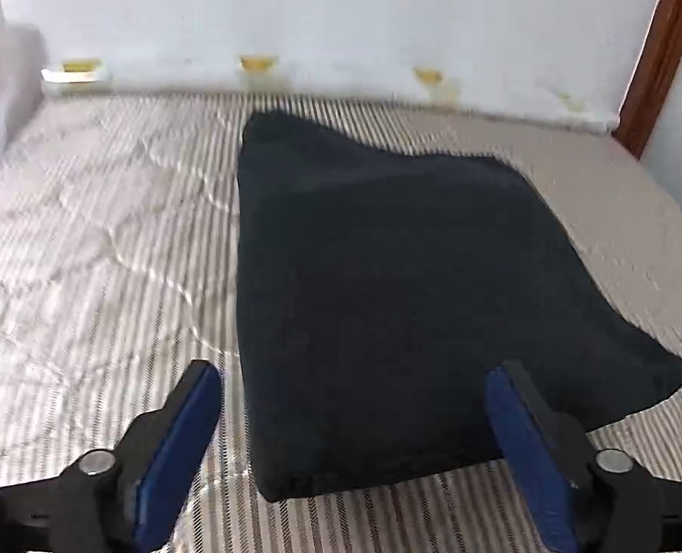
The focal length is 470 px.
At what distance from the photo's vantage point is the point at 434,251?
28.7 centimetres

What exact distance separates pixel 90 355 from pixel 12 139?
424mm

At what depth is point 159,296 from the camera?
317 mm

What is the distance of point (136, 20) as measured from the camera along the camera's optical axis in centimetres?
51.0

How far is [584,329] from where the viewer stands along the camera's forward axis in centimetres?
26.8

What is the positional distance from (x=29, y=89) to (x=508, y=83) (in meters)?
0.716

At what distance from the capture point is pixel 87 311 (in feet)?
0.968

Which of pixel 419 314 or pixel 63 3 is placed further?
pixel 63 3

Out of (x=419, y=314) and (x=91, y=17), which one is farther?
(x=91, y=17)

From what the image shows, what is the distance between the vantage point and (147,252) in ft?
1.135

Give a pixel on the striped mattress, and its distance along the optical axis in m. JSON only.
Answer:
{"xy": [72, 297], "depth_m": 0.301}

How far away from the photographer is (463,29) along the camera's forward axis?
1.958ft

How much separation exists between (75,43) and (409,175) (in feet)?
1.676

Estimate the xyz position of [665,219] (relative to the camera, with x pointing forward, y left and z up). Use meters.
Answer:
(0.515, -0.435, 0.069)

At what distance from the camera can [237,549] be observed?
8.05 inches

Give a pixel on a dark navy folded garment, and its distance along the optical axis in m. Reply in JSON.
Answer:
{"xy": [408, 297], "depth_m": 0.259}

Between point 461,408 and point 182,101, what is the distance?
0.491 metres

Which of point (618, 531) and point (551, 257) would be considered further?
point (551, 257)

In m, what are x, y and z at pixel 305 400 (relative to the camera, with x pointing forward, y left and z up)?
(0.212, 0.017, -0.058)
